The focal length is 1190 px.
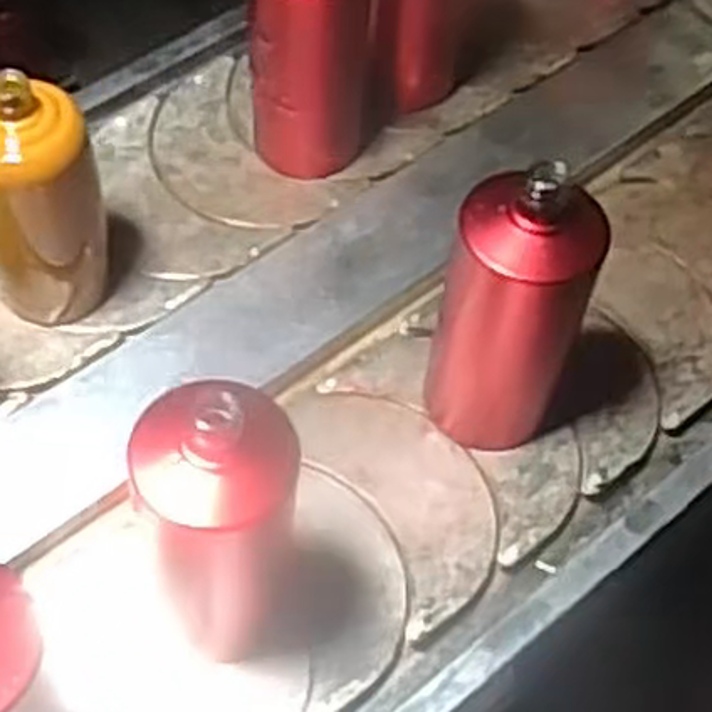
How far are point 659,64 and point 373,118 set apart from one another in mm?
236

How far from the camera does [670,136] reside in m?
0.931

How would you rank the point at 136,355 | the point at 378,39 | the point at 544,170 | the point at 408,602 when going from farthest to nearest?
the point at 378,39
the point at 136,355
the point at 408,602
the point at 544,170

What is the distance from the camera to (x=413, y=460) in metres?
0.763

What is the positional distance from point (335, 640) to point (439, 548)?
0.086 meters

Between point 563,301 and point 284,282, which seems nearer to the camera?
point 563,301

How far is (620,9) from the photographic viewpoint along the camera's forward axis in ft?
3.327

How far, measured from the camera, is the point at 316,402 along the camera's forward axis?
78.8 cm

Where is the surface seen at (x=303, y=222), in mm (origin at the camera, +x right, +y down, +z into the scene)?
(-39, -97, 863)

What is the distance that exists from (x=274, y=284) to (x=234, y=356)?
0.218 feet

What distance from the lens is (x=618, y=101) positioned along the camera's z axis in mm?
945

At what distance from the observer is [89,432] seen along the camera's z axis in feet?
2.463

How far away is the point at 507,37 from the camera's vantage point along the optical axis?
986 millimetres

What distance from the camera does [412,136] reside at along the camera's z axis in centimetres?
92.6

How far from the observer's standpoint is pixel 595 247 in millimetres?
663

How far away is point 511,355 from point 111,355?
0.264m

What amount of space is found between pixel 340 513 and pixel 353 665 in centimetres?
9.9

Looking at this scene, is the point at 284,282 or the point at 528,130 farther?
the point at 528,130

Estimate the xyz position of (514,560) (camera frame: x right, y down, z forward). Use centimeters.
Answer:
(9.4, 12.2, 72.0)

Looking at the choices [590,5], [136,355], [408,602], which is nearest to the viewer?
[408,602]

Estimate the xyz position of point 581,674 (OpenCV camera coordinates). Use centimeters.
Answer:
(24.2, 34.4, 130.4)

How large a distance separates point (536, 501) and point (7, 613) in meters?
0.343

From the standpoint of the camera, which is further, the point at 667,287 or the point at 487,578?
the point at 667,287
